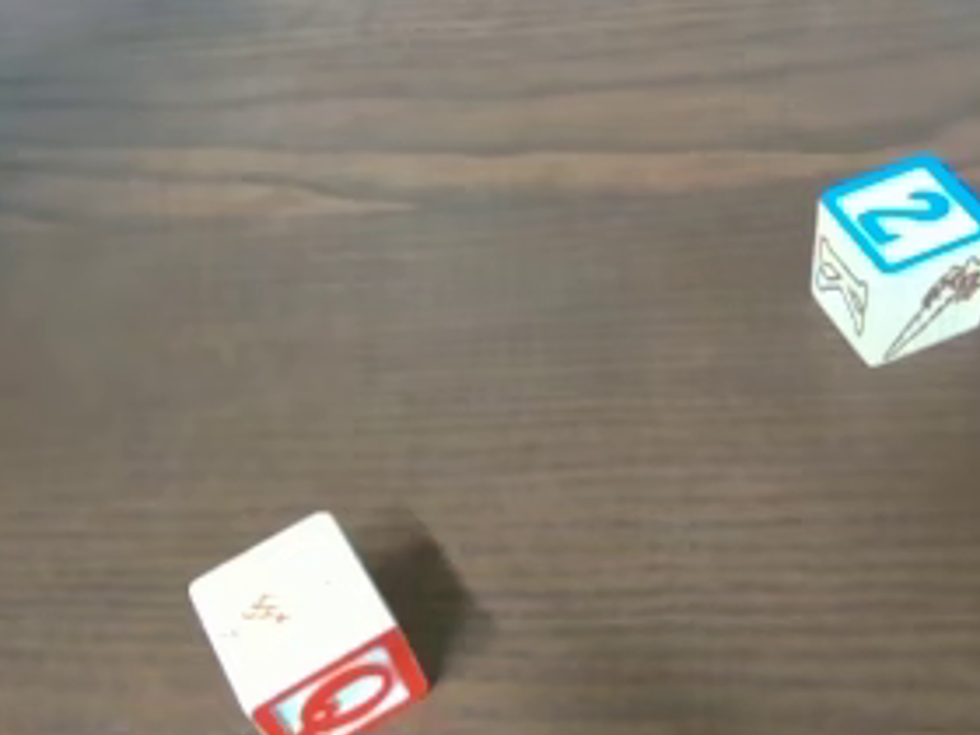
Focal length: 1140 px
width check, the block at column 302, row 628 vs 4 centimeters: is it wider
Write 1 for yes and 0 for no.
0
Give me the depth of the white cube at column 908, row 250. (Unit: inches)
From the lens, the white cube at column 908, row 250 is about 9.3 inches away.
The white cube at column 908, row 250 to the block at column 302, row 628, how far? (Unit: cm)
Between the white cube at column 908, row 250 and the block at column 302, row 628, the distance is 14.4 centimeters.
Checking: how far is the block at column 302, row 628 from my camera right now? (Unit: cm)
The estimated depth of the block at column 302, row 628 from the camera is 20.6 centimeters.
